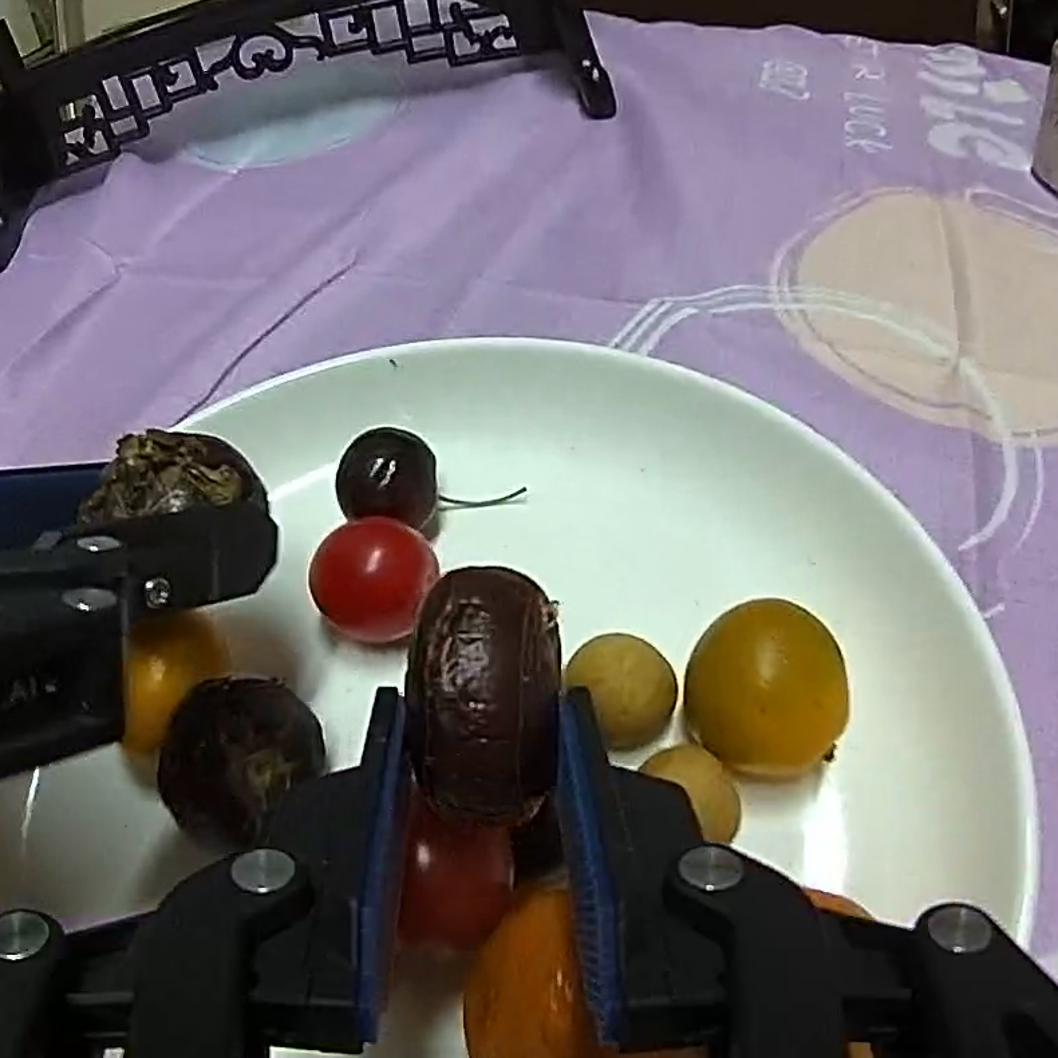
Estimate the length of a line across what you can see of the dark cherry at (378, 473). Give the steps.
Actual size ≈ 2.7 cm
Edges: (337, 468), (437, 482)
Size in the image = √((437 − 337)² + (482 − 468)²) = 101 px
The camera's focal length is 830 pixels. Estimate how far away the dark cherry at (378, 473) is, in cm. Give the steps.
Distance from the camera = focal length × actual size ÷ size in the image = 830 × 2.7 ÷ 101 = 22.2 cm
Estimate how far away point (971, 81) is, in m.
0.41
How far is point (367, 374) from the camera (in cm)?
23.8
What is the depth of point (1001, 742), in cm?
14.0
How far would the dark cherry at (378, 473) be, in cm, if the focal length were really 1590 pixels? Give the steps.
Distance from the camera = focal length × actual size ÷ size in the image = 1590 × 2.7 ÷ 101 = 42.5 cm
